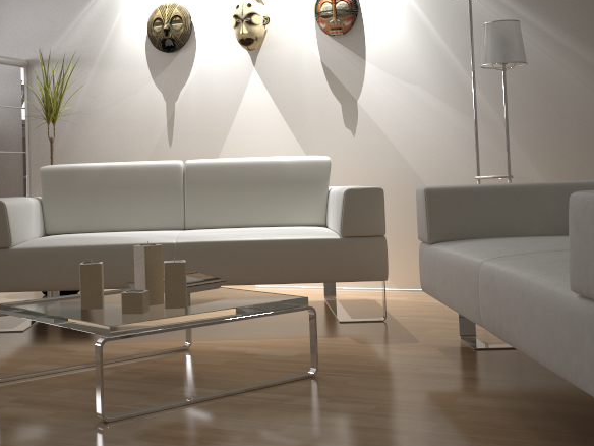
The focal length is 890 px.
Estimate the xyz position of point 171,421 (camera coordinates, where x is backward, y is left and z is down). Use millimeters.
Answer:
(-2373, 332, 516)

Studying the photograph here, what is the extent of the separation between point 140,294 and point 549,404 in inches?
45.2

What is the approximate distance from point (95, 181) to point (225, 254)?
0.98m

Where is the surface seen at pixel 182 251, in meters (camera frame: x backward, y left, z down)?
(-3.74, 0.48, 0.12)

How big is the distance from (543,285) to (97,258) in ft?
7.12

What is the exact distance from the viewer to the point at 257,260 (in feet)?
12.3

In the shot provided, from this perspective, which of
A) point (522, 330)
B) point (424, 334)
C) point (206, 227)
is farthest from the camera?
point (206, 227)

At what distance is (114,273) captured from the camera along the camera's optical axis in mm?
3719

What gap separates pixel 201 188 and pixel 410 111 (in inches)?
50.6

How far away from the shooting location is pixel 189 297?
290cm

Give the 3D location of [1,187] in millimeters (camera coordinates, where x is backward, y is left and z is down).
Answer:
(-5970, 2028, -235)

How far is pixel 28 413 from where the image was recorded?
246 cm

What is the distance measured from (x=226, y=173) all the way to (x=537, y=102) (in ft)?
5.37

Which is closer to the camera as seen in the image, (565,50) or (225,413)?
(225,413)

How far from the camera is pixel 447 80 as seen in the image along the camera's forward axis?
15.8ft

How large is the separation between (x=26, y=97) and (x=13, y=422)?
3.87m

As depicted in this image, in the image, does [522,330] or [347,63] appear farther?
[347,63]

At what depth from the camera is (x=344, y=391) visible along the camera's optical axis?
268 centimetres

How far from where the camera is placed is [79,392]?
2.71 metres

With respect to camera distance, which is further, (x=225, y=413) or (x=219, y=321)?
(x=219, y=321)

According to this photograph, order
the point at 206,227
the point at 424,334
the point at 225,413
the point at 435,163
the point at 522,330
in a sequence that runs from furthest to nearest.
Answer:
the point at 435,163 → the point at 206,227 → the point at 424,334 → the point at 225,413 → the point at 522,330

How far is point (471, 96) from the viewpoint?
4.76m

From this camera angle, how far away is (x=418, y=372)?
292cm
